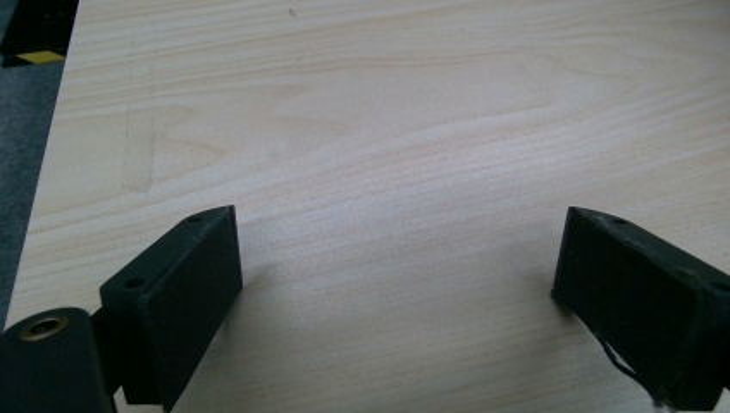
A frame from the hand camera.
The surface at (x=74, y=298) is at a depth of 104 mm.
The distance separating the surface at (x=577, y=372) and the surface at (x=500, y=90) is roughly 94 mm.
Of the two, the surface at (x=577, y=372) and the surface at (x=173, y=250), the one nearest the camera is the surface at (x=173, y=250).
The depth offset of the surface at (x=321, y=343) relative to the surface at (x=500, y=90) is -38 mm.
